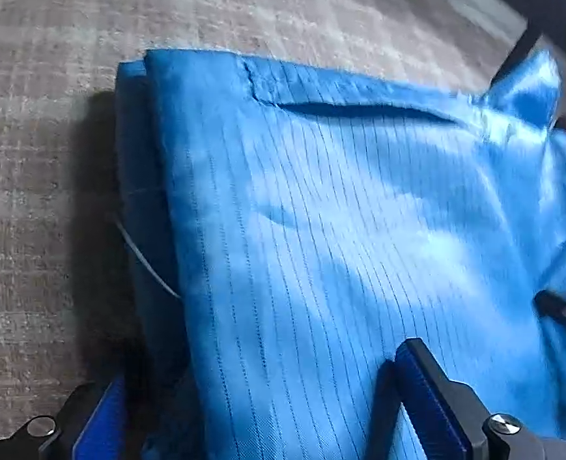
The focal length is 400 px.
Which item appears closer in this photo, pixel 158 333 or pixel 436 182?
pixel 158 333

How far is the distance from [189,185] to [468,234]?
0.120 meters

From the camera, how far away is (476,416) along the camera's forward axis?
0.075m

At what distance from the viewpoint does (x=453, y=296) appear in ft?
0.460

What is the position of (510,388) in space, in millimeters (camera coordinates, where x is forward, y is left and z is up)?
(147, -102, -70)

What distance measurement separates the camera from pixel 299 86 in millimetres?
135

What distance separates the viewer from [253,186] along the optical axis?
0.110 meters

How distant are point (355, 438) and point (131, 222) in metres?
0.087

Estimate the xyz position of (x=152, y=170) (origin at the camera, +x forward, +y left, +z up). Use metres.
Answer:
(0.115, 0.039, 0.018)

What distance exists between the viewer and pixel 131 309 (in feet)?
0.396

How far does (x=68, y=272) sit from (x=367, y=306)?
94 mm

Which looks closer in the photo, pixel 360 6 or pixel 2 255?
pixel 2 255

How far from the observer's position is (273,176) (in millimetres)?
116

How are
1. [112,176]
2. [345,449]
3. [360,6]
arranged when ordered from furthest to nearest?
[360,6]
[112,176]
[345,449]

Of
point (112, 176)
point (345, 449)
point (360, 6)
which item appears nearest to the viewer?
point (345, 449)

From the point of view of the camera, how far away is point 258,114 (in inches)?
4.85

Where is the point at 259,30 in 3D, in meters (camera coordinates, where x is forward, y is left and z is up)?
(0.179, 0.011, 0.098)

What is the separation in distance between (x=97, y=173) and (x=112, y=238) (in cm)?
2.4

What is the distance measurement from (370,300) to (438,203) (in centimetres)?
6.2

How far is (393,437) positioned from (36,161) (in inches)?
5.68

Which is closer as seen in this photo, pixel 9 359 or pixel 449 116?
pixel 9 359

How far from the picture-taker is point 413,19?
261 mm

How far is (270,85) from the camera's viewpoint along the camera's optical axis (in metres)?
0.131
